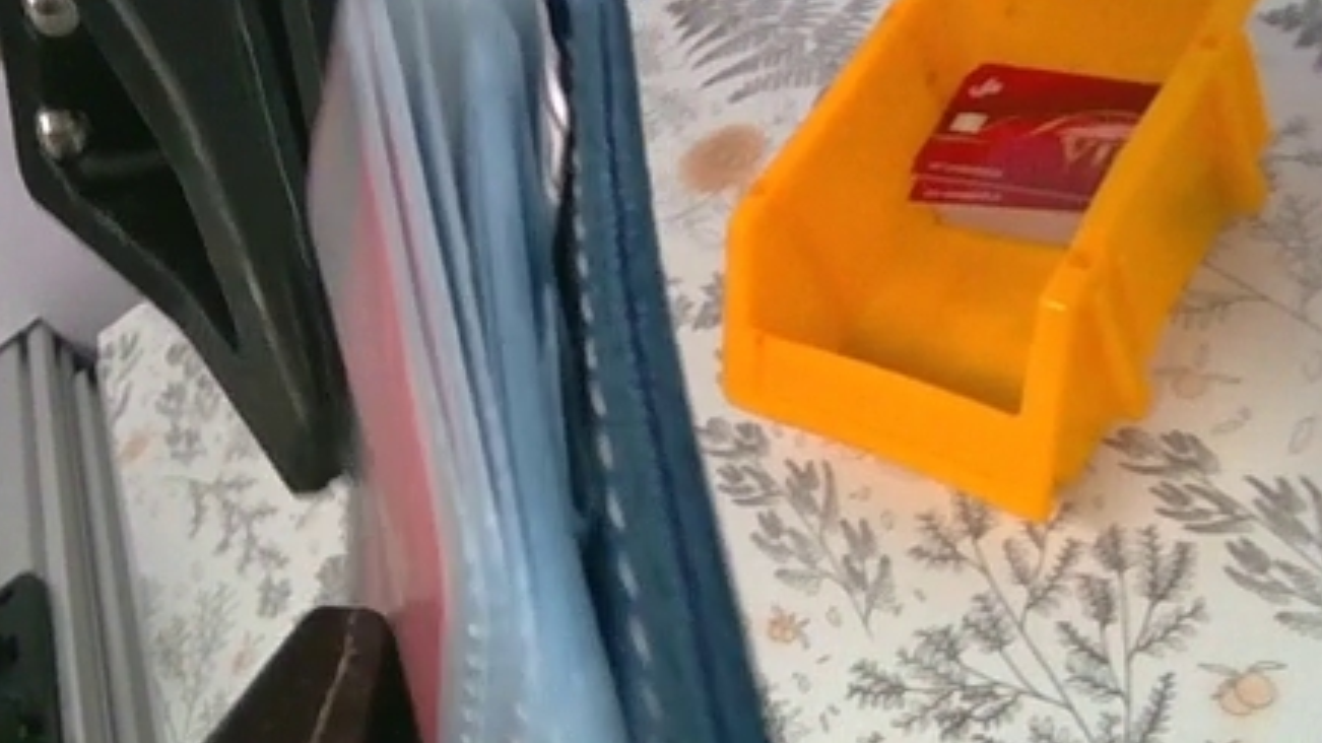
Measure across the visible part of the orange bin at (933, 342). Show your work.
Real size ≈ 13.0 cm
Opposite edges: (829, 91), (1181, 291)
Apparent size = √((1181 − 829)² + (291 − 91)²) = 405 px
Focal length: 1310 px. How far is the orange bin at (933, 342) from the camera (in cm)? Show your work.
Depth = focal length × real size / apparent size = 1310 × 13.0 / 405 = 42.0 cm
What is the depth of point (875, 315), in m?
0.48
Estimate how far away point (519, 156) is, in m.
0.07
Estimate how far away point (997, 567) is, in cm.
39.7
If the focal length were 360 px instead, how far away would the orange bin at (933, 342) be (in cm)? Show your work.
Depth = focal length × real size / apparent size = 360 × 13.0 / 405 = 11.6 cm
